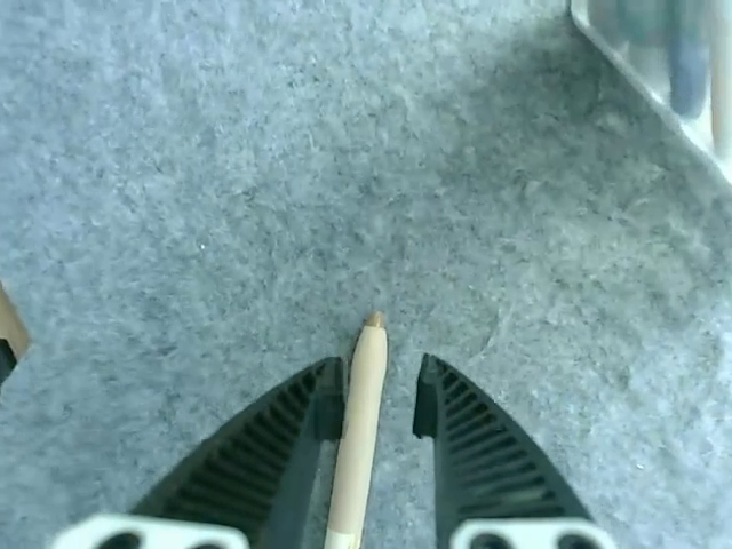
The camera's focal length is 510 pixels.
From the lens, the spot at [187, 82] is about 0.179 m away.
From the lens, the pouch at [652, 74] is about 0.198 m away.
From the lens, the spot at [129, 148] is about 0.173 m away.
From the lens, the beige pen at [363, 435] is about 0.159 m away.
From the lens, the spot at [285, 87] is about 0.183 m away.
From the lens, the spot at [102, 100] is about 0.175 m away.
